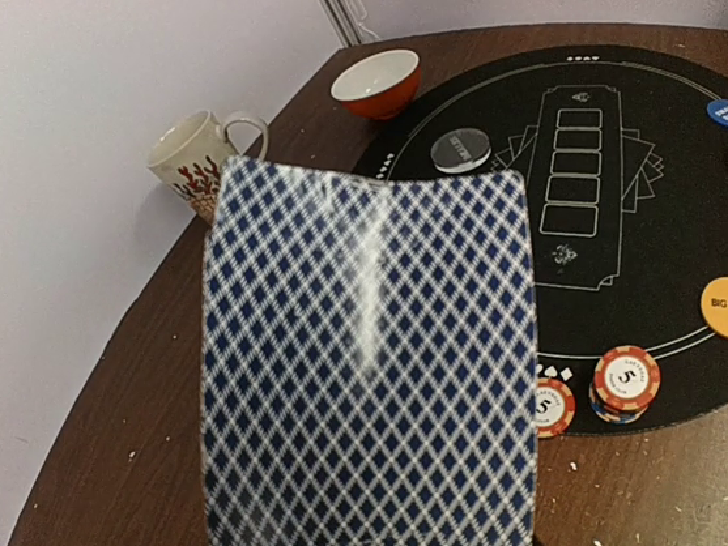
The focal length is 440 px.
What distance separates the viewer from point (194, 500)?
0.317 metres

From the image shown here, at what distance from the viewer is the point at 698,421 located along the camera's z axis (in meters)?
0.201

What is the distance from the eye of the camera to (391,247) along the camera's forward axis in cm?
7.5

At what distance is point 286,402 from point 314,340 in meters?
0.011

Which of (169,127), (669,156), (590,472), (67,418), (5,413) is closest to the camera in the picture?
(590,472)

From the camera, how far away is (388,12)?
2.383 feet

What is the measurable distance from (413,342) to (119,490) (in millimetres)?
434

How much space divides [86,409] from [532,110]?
0.628m

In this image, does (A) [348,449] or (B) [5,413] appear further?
(B) [5,413]

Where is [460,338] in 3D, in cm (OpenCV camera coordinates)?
(1.6, 1.1, 6.9)

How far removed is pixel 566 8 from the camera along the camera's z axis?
1.739 feet

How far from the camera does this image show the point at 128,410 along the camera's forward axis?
0.418m

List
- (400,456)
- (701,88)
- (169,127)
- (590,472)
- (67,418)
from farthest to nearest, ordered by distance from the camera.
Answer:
(169,127)
(67,418)
(701,88)
(590,472)
(400,456)

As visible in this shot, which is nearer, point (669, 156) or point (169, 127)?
point (669, 156)

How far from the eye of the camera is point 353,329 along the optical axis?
71mm

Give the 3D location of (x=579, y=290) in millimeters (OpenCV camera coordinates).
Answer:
(153, 11, 287)

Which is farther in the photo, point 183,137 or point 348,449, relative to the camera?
point 183,137

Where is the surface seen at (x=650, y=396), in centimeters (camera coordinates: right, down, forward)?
(15.8, 6.7, 20.1)

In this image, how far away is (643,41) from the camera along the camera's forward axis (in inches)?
17.29

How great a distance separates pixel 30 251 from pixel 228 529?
535 millimetres

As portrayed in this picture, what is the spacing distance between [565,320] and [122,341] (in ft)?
1.645

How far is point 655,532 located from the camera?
0.581 ft

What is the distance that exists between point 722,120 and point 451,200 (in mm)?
426
